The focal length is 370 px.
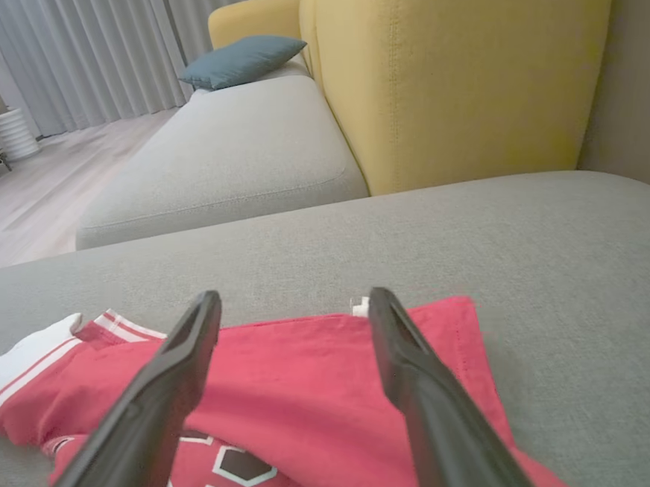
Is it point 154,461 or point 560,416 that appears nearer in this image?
point 154,461

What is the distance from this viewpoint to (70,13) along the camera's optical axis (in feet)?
10.112

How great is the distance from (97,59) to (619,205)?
13.435ft

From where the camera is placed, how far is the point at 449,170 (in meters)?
0.576

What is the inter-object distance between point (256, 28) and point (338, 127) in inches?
81.92

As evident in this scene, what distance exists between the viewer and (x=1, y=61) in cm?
313.1

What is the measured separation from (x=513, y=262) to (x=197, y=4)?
377.3 cm

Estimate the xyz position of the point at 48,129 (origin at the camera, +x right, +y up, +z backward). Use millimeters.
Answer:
(-2793, 1167, -3506)

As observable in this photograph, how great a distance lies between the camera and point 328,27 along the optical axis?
3.487 feet

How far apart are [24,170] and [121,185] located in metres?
2.608

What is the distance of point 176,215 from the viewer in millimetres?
633

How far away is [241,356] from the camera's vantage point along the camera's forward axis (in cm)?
24.0

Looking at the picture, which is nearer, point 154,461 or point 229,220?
point 154,461

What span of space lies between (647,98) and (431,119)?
258 millimetres

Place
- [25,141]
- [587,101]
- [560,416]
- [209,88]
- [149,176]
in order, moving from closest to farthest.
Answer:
[560,416] < [587,101] < [149,176] < [209,88] < [25,141]

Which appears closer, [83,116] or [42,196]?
[42,196]

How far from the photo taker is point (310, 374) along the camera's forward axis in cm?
22.3

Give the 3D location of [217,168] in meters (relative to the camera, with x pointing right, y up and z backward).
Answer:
(-0.207, 0.143, -0.700)

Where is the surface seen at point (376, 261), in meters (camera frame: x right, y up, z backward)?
(0.046, -0.017, -0.340)

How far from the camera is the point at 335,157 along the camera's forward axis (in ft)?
2.351

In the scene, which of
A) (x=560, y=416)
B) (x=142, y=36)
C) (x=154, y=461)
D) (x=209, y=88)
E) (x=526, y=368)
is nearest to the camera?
(x=154, y=461)

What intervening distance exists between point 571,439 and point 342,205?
32.9 cm

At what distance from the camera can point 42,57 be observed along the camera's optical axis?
3.212 meters
